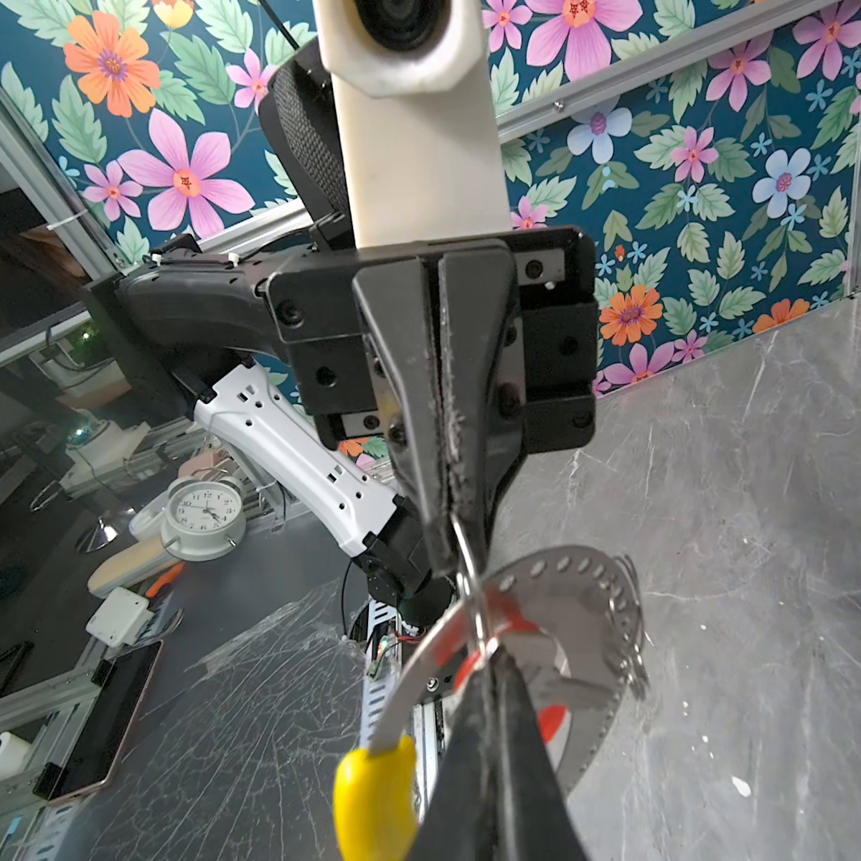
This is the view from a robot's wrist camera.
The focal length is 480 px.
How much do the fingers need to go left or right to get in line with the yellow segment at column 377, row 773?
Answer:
2.0 cm left
